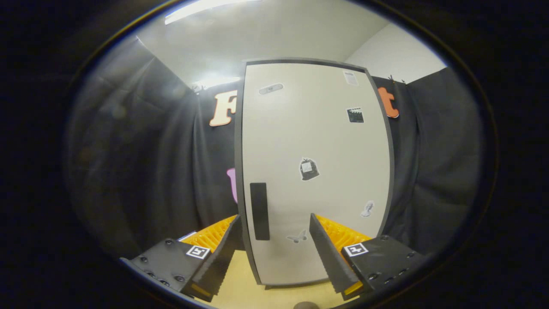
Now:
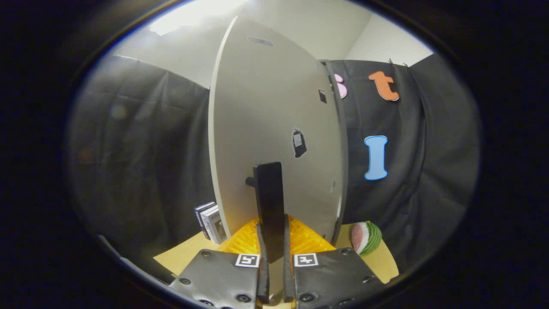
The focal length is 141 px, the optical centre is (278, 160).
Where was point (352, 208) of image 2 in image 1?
hidden
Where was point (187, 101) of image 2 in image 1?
[164, 99]
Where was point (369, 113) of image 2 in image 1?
hidden
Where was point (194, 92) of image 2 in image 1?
[174, 88]
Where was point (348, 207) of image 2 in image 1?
hidden
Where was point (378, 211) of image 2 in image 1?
hidden
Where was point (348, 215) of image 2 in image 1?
hidden
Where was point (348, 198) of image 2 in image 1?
hidden
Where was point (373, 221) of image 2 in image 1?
hidden
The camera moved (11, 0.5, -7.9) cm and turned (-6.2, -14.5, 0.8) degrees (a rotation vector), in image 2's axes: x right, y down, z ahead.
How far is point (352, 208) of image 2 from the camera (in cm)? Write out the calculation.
In image 1: hidden, so can't triangulate
Estimated depth ≈ 74.7 cm
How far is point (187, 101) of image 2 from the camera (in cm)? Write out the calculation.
In image 1: (164, 99)
Lens distortion: too large to triangulate
Estimated depth ≈ 74.2 cm
